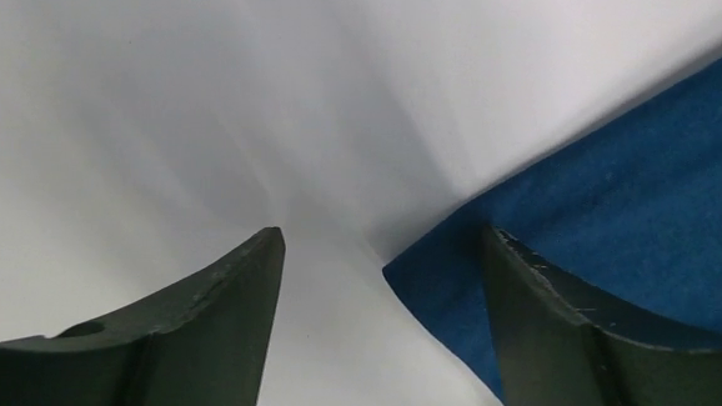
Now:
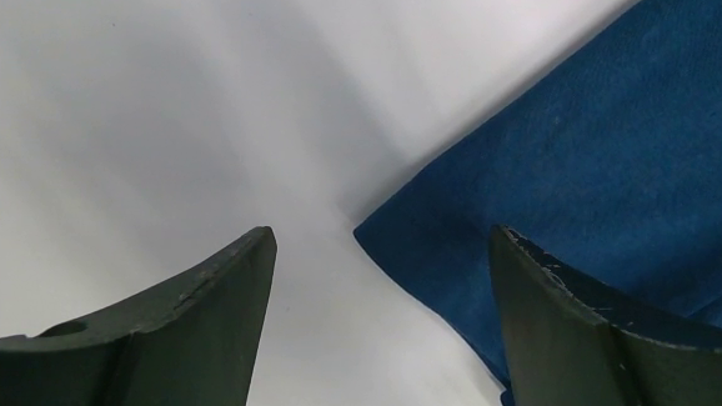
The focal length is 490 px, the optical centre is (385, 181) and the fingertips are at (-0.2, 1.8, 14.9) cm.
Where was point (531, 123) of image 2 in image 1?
[580, 175]
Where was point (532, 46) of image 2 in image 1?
[594, 96]
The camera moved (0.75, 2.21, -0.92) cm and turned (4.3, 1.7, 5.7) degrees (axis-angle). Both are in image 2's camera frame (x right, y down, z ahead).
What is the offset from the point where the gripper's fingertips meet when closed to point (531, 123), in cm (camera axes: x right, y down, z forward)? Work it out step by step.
In image 1: (580, 175)
Lens distortion: small
With the camera's turn undone = (580, 175) rotated by (-4.3, -1.7, -5.7) degrees = (564, 193)
Disparity in y = 193 - 123 = 70 px
Pixels from centre = 193 - 181 = 12 px
Depth = (focal length * move down - pixels from centre * move ahead) / disparity = (490 * 2.21 - 12 * (-0.92)) / 70 = (1082.9 - (-11.04)) / 70 = 1093.94 / 70 = 15.6 cm
Right of the camera = (x - centre x) * depth / focal length = (531 - 385) * 15.6 / 490 = 4.6 cm
Down from the camera = (y - centre y) * depth / focal length = (123 - 181) * 15.6 / 490 = -1.8 cm
Offset = (right, down, depth) - fingertips = (4.6, -1.8, 15.6) - (-0.2, 1.8, 14.9) = (4.8, -3.6, 0.7) cm
Between the fingers? no
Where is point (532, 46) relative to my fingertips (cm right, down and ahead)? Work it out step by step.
In image 1: (594, 96)
Lens distortion: small
With the camera's turn undone = (594, 96) rotated by (-4.3, -1.7, -5.7) degrees = (567, 115)
Disparity in y = 115 - 46 = 69 px
Pixels from centre = 115 - 181 = -66 px
Depth = (focal length * move down - pixels from centre * move ahead) / disparity = (490 * 2.21 - (-66) * (-0.92)) / 69 = (1082.9 - 60.72) / 69 = 1022.18 / 69 = 14.8 cm
Right of the camera = (x - centre x) * depth / focal length = (532 - 385) * 14.8 / 490 = 4.4 cm
Down from the camera = (y - centre y) * depth / focal length = (46 - 181) * 14.8 / 490 = -4.1 cm
Offset = (right, down, depth) - fingertips = (4.4, -4.1, 14.8) - (-0.2, 1.8, 14.9) = (4.6, -5.9, -0.1) cm
Between the fingers? no
